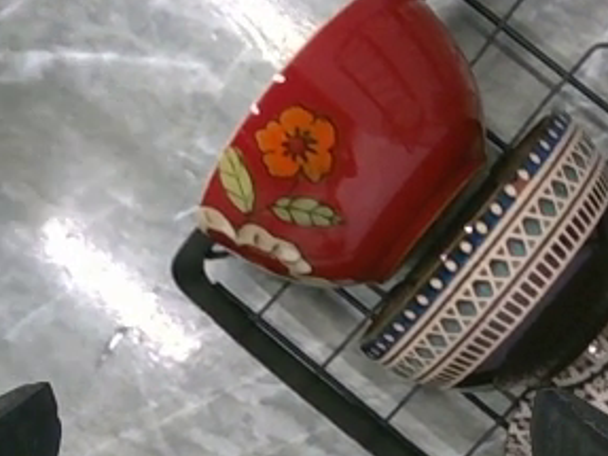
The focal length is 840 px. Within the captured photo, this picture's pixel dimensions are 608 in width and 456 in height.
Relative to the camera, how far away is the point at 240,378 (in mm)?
386

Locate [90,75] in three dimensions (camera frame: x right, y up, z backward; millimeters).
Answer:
(-100, 70, -397)

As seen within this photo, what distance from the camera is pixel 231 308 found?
0.32 meters

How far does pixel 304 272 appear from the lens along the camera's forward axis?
0.29 meters

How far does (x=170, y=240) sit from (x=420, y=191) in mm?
158

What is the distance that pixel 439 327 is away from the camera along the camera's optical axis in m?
0.26

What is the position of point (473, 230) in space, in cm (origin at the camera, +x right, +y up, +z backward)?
(5.2, -0.1, -25.4)

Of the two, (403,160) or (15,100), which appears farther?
(15,100)

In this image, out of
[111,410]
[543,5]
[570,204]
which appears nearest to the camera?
[570,204]

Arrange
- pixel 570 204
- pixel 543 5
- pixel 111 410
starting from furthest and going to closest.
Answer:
1. pixel 111 410
2. pixel 543 5
3. pixel 570 204

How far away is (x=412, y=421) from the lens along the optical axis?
0.37 metres

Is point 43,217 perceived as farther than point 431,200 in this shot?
Yes

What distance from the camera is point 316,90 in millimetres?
257

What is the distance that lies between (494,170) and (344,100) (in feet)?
0.21

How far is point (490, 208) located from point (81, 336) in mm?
224

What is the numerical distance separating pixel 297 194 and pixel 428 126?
4.7 cm

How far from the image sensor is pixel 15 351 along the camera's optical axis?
1.319ft

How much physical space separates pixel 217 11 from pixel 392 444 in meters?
0.21

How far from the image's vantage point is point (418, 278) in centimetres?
26.2

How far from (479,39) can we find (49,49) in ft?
0.65

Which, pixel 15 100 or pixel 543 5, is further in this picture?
pixel 15 100

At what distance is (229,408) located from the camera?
1.267ft

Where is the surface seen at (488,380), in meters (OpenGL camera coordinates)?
(0.064, -0.053, -0.284)
